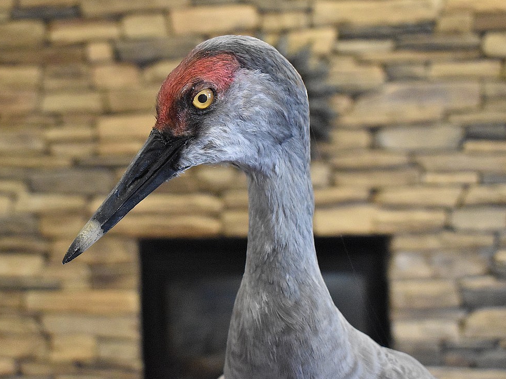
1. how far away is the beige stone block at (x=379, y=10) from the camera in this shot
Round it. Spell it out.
One hundred seventy-nine centimetres
